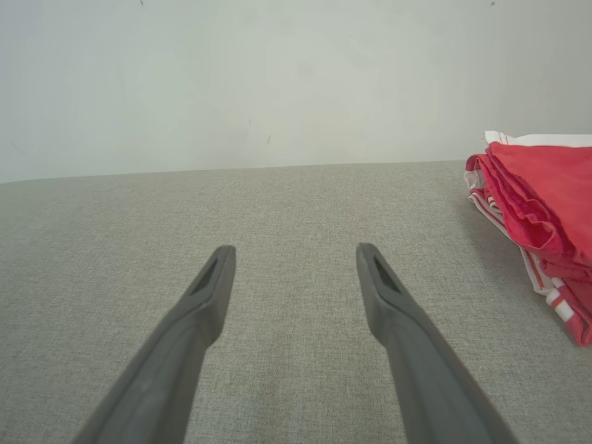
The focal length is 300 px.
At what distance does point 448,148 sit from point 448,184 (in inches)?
10.93

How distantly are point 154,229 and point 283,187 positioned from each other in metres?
0.156

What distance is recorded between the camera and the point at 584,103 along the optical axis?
1.724ft

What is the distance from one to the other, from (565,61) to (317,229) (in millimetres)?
567

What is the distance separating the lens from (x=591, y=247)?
0.152 m

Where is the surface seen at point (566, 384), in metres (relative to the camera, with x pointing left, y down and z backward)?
(-0.153, 0.092, -0.153)

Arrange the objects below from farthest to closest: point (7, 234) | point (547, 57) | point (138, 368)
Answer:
point (547, 57)
point (7, 234)
point (138, 368)

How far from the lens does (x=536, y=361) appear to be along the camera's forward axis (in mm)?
165

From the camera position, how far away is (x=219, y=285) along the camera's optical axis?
8.9 centimetres

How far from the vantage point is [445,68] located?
0.528 metres

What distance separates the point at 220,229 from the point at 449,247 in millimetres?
213

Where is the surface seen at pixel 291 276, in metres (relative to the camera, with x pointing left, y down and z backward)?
(0.003, 0.043, -0.236)

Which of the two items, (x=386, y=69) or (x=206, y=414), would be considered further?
(x=386, y=69)

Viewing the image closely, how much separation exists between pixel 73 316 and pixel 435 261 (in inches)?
11.28

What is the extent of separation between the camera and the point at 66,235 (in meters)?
0.318

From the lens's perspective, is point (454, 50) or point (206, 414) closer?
point (206, 414)

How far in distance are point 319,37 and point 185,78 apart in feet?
0.837

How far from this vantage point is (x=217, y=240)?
0.934 feet

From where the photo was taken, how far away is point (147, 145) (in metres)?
0.656

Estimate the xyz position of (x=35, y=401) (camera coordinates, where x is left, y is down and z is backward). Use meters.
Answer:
(0.162, 0.111, -0.176)

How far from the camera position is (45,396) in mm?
178

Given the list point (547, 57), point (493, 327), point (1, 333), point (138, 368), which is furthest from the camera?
point (547, 57)

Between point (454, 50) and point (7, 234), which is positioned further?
point (454, 50)
